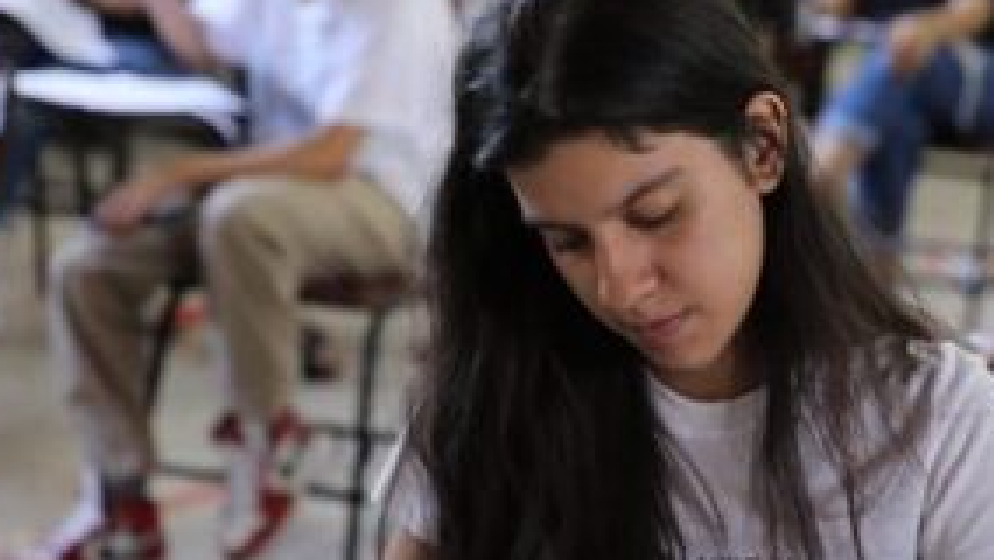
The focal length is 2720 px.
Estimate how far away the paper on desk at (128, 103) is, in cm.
405.5
